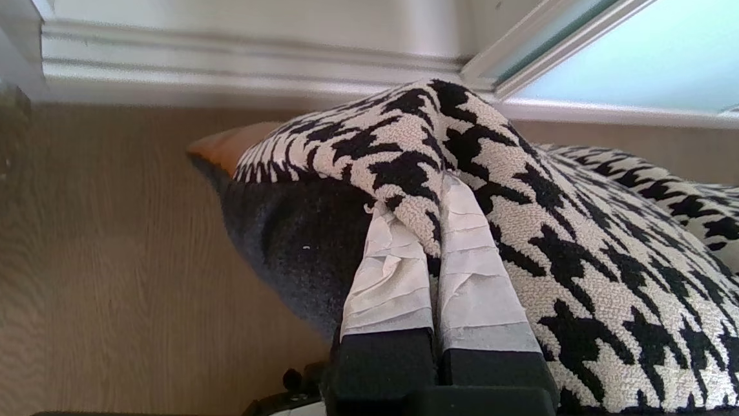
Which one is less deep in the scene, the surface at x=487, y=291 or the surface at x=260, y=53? Should be the surface at x=487, y=291.
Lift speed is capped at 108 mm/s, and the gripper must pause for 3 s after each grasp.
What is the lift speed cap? The lift speed is capped at 108 mm/s.
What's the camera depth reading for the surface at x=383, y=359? That's 3.0in.
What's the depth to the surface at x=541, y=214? Approximately 4.7in.
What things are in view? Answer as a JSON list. ["black and cream houndstooth fabric", "dark grey fabric", "orange-brown piece", "gripper with taped fingers", "brown wood-look floor", "white baseboard or frame", "pale blue panel"]
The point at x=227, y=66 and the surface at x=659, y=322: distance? ~26.0in
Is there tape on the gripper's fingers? Yes, both fingers are wrapped in pale tape.
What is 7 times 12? It's 84.
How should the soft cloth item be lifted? Pinch a thick fold firmly and lift slowly so that it doesn't slip or snag.
